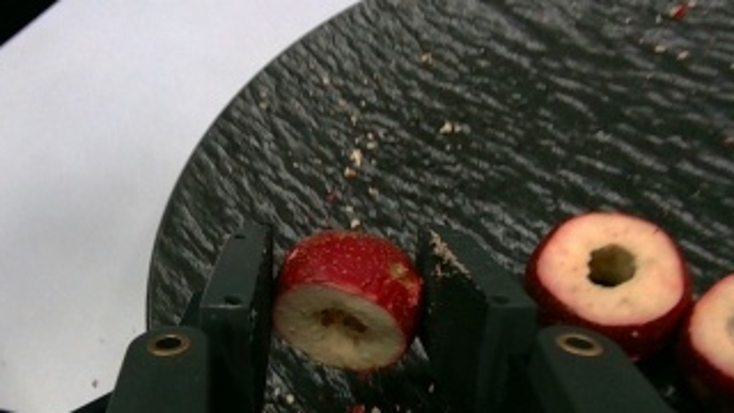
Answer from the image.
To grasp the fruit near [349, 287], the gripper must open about 2.5 centimeters.
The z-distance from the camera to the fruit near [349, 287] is 8.5 centimeters.
